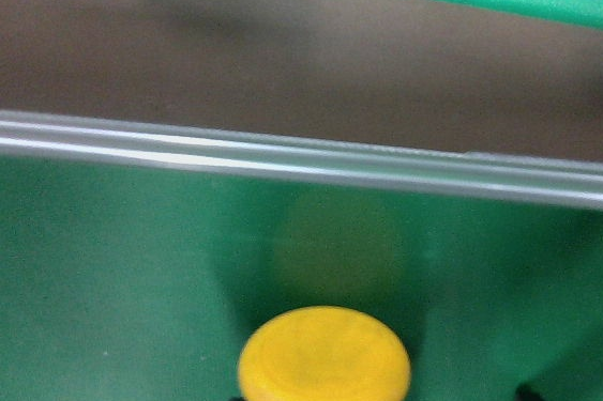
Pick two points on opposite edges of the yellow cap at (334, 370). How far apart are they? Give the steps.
Real span ≈ 4.0 cm
Opposite edges: (238, 370), (409, 370)
Apparent span = 409 − 238 = 171 px
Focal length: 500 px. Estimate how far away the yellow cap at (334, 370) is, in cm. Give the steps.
Distance from the camera = focal length × real span / apparent span = 500 × 4.0 / 171 = 11.7 cm
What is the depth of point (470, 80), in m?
0.166
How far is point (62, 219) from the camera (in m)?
0.119
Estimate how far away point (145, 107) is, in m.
0.176
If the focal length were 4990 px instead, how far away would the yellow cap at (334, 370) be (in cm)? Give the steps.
Distance from the camera = focal length × real span / apparent span = 4990 × 4.0 / 171 = 116.7 cm
